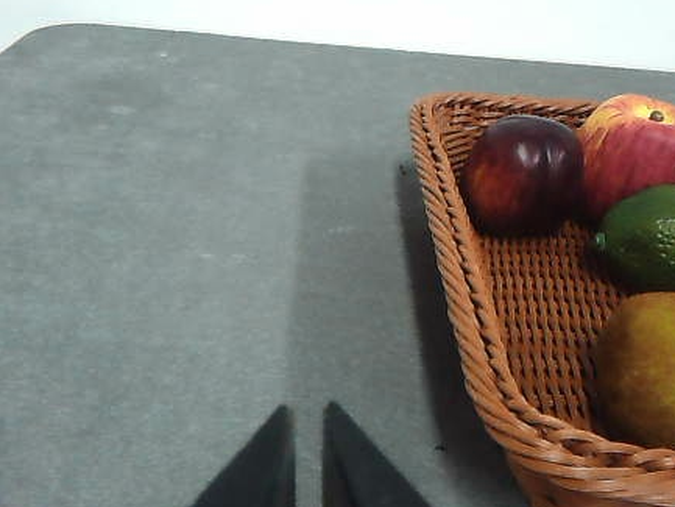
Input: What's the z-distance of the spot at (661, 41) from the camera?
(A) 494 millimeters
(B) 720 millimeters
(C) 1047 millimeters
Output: (B) 720 millimeters
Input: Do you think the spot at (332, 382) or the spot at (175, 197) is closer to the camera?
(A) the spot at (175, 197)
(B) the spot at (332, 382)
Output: (B) the spot at (332, 382)
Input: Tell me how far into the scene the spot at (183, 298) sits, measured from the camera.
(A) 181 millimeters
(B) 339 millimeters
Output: (B) 339 millimeters
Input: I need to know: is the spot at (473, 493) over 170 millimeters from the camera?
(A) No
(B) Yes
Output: (B) Yes
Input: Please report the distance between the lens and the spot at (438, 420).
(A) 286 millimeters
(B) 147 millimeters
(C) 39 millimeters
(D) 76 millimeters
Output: (A) 286 millimeters
